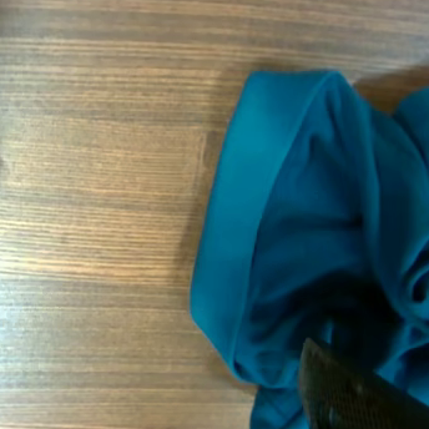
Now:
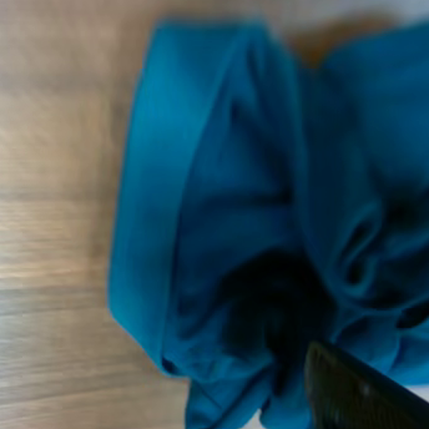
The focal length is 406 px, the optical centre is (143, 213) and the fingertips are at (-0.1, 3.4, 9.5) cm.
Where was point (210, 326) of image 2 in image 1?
[279, 334]
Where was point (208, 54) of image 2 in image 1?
[293, 96]
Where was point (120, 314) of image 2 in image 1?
[199, 317]
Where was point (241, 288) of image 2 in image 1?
[310, 303]
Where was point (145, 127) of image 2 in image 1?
[234, 156]
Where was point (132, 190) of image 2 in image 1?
[219, 208]
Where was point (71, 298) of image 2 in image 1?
[158, 298]
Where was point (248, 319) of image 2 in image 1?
[318, 334]
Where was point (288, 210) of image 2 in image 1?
[358, 234]
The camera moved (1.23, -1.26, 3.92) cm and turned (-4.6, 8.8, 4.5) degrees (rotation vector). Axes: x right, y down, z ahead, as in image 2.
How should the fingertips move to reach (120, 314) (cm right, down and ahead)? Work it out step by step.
Same point in image 1: (199, 317)
Lens distortion: small
Corrected for the turn = (199, 317) rotated by (4.6, -8.8, -4.5) degrees = (142, 280)
Parallax in y = 280 - 314 = -34 px
Pixels from centre = 280 - 213 = 67 px
Depth = (focal length * move down - pixels from centre * move ahead) / parallax = (406 * (-1.26) - 67 * 3.92) / (-34) = (-511.56 - 262.64) / (-34) = -774.2 / (-34) = 22.8 cm
Right of the camera = (x - centre x) * depth / focal length = (120 - 143) * 22.8 / 406 = -1.3 cm
Down from the camera = (y - centre y) * depth / focal length = (314 - 213) * 22.8 / 406 = 5.7 cm
Offset = (right, down, depth) - fingertips = (-1.3, 5.7, 22.8) - (-0.1, 3.4, 9.5) = (-1.2, 2.3, 13.3) cm
Would closing now pinch that exact spot? no
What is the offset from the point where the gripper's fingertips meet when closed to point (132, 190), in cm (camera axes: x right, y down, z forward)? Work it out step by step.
Same point in image 1: (219, 208)
Lens distortion: small
Corrected for the turn = (219, 208) rotated by (4.6, -8.8, -4.5) degrees = (154, 172)
Parallax in x = 154 - 132 = 22 px
Pixels from centre = 154 - 143 = 11 px
Depth = (focal length * move right - pixels from centre * move ahead) / parallax = (406 * 1.23 - 11 * 3.92) / 22 = (499.38 - 43.12) / 22 = 456.26 / 22 = 20.7 cm
Right of the camera = (x - centre x) * depth / focal length = (132 - 143) * 20.7 / 406 = -0.6 cm
Down from the camera = (y - centre y) * depth / focal length = (190 - 213) * 20.7 / 406 = -1.2 cm
Offset = (right, down, depth) - fingertips = (-0.6, -1.2, 20.7) - (-0.1, 3.4, 9.5) = (-0.5, -4.6, 11.2) cm
Would closing now pinch that exact spot? no
